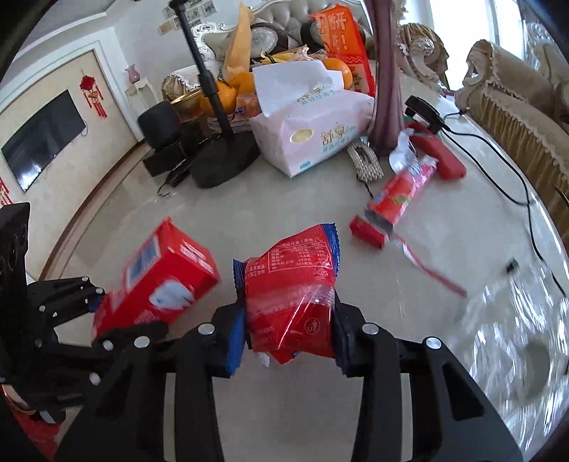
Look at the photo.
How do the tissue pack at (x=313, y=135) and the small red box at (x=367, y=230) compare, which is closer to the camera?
The nearer one is the small red box.
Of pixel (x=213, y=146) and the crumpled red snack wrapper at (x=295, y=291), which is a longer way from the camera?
Pixel (x=213, y=146) is more distant.
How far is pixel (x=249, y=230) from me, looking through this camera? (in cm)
Roughly 19.9 centimeters from the viewpoint.
